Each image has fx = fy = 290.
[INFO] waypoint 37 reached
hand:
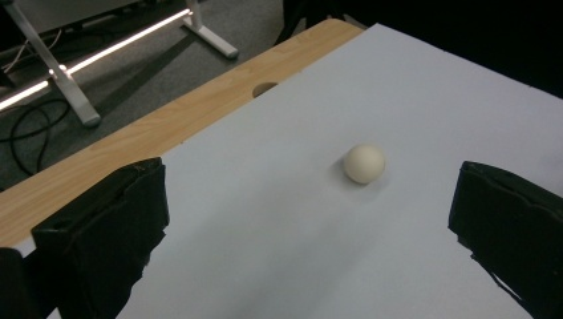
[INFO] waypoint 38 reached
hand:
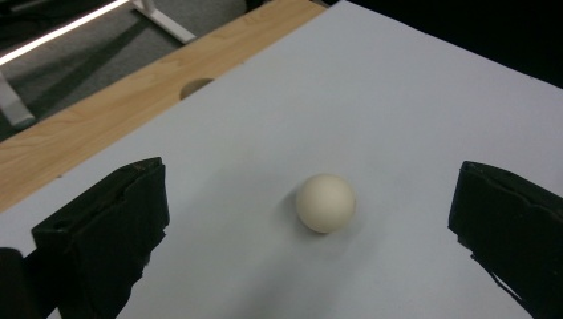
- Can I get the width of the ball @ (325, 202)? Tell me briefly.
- The ball @ (325, 202) is approximately 4.0 centimeters in width.
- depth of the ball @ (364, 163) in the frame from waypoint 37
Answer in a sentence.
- Along the camera's viewing axis, the ball @ (364, 163) in the frame from waypoint 37 is 27.9 centimeters out.
